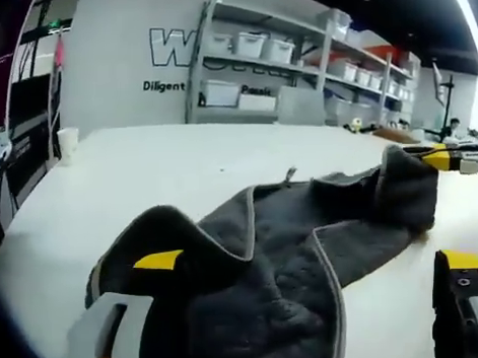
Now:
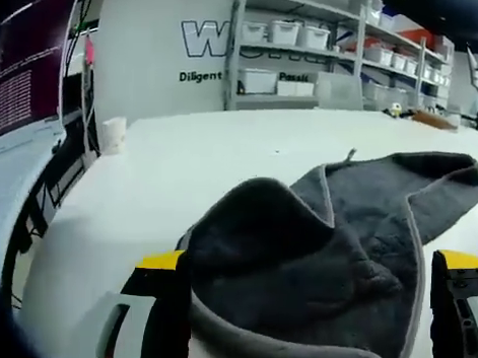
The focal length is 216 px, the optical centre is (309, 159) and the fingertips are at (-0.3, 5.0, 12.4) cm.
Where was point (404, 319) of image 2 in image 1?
out of view
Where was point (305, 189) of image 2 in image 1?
[232, 212]
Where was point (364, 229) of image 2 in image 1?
[279, 264]
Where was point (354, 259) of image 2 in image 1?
[268, 297]
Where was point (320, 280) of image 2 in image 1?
[231, 318]
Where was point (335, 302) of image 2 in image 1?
[247, 342]
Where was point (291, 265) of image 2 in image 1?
[205, 301]
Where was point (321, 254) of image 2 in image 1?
[235, 289]
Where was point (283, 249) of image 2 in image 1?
[198, 283]
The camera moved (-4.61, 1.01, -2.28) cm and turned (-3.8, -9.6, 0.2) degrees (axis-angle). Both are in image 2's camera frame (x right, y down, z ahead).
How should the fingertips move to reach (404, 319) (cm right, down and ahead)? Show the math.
In image 1: out of view, so can't triangulate
Depth by eye ≈ 13.2 cm
Right of the camera ≈ 8.1 cm
Down from the camera ≈ 13.7 cm
Offset = (right, down, depth) - fingertips = (8.1, 13.7, 13.2) - (-0.3, 5.0, 12.4) = (8.4, 8.7, 0.8) cm
Between the fingers? no
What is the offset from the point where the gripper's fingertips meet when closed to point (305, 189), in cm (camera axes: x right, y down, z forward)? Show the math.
In image 1: (232, 212)
Lens distortion: too large to triangulate
Depth by eye ≈ 31.5 cm
Right of the camera = (x - centre x) × depth / focal length = (305 - 309) × 31.5 / 216 = -0.6 cm
Down from the camera = (y - centre y) × depth / focal length = (189 - 159) × 31.5 / 216 = 4.4 cm
Offset = (right, down, depth) - fingertips = (-0.6, 4.4, 31.5) - (-0.3, 5.0, 12.4) = (-0.3, -0.6, 19.1) cm
Between the fingers? no
